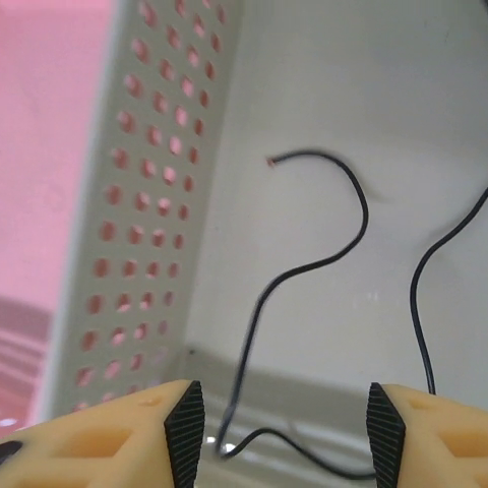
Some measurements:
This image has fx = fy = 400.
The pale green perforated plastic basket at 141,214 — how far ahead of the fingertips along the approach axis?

That'd be 9.7 cm.

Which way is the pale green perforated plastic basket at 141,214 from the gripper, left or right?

It's left for the pale green perforated plastic basket at 141,214.

